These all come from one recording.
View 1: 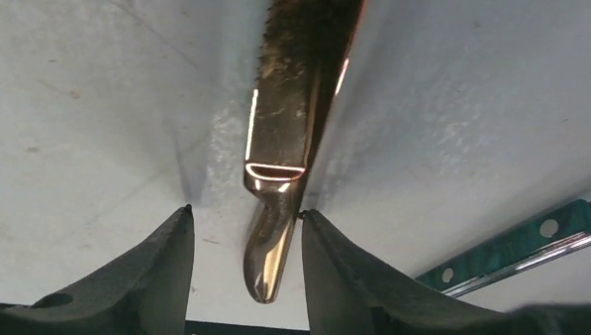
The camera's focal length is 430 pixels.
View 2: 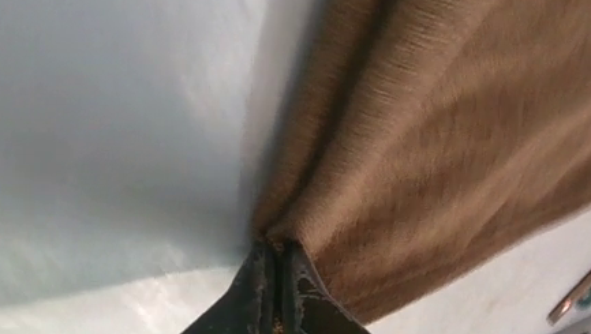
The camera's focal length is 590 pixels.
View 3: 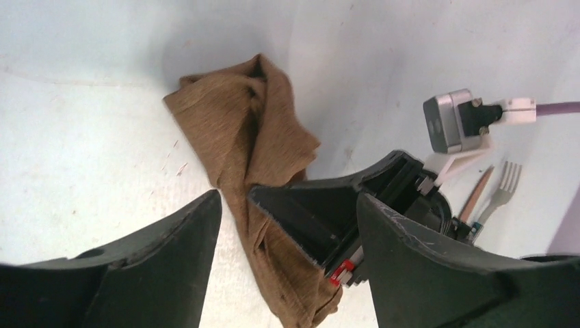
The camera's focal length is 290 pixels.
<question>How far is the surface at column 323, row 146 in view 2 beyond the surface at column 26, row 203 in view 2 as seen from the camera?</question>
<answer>3.5 cm</answer>
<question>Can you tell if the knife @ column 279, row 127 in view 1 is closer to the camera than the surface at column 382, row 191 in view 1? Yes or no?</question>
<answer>yes</answer>
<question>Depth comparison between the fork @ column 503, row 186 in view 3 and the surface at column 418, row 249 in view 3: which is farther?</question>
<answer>the fork @ column 503, row 186 in view 3</answer>
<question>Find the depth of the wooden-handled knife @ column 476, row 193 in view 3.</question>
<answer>41.5 cm</answer>
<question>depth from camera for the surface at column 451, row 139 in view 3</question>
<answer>18.8 cm</answer>
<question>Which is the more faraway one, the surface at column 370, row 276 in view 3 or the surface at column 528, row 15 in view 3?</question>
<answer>the surface at column 528, row 15 in view 3</answer>
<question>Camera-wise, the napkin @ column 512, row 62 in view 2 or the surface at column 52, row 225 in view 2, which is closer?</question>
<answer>the surface at column 52, row 225 in view 2</answer>
